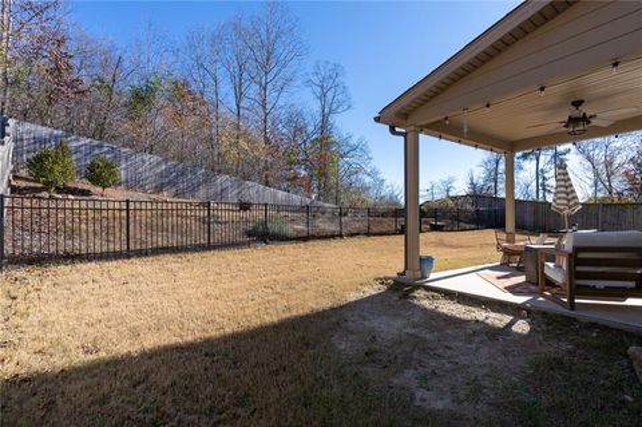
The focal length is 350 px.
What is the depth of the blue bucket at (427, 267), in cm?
569.1
